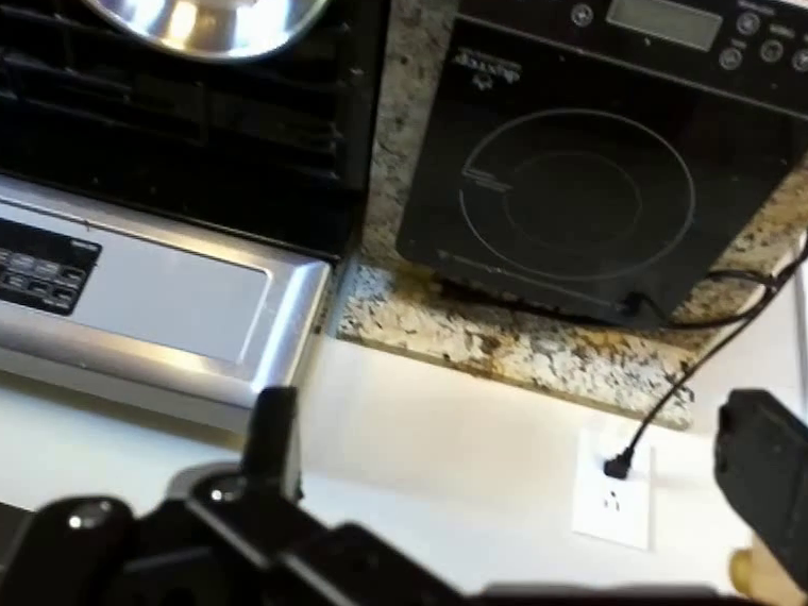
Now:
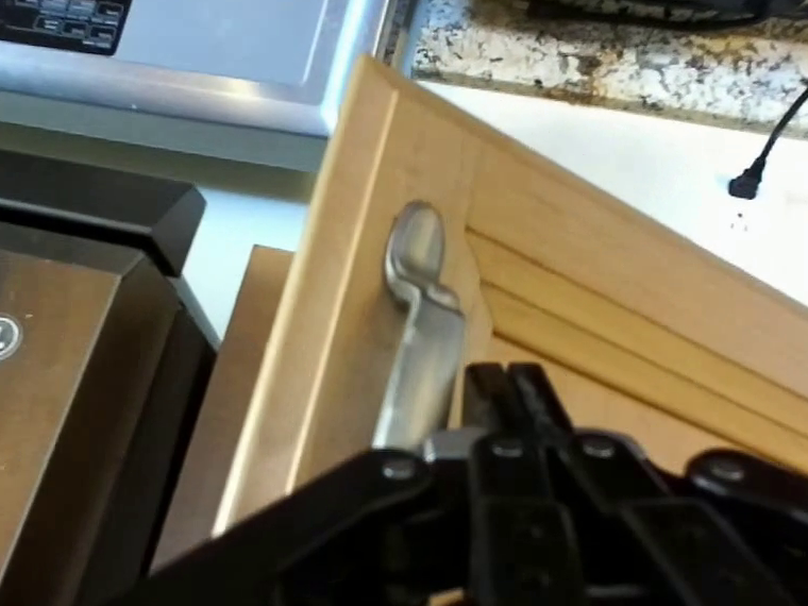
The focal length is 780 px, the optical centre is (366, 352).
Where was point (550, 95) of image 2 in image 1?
[455, 367]
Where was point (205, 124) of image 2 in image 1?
[147, 386]
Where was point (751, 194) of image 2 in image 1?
[622, 475]
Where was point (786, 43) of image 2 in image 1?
[653, 342]
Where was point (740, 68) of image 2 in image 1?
[616, 360]
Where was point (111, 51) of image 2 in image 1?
[68, 312]
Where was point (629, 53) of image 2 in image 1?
[524, 338]
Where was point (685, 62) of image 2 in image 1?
[570, 350]
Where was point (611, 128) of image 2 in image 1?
[507, 403]
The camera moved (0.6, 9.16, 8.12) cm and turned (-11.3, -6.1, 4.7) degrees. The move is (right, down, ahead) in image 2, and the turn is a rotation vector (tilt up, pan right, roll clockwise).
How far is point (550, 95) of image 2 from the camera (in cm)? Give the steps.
In image 1: (455, 367)
Lens distortion: small
Corrected for the turn = (455, 367) rotated by (11.3, 6.1, -4.7) degrees = (537, 199)
Shift in y = 199 - 95 = 104 px
Pixels from centre = 199 - 352 = -153 px
Depth = (focal length · move down - pixels from centre · move ahead) / shift = (780 · 9.16 - (-153) · 8.12) / 104 = (7144.8 - (-1242.36)) / 104 = 8387.16 / 104 = 80.6 cm
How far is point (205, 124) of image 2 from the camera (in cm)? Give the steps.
In image 1: (147, 386)
Lens distortion: small
Corrected for the turn = (147, 386) rotated by (11.3, 6.1, -4.7) degrees = (230, 247)
Shift in y = 247 - 124 = 123 px
Pixels from centre = 247 - 352 = -105 px
Depth = (focal length · move down - pixels from centre · move ahead) / shift = (780 · 9.16 - (-105) · 8.12) / 123 = (7144.8 - (-852.6)) / 123 = 7997.4 / 123 = 65.0 cm
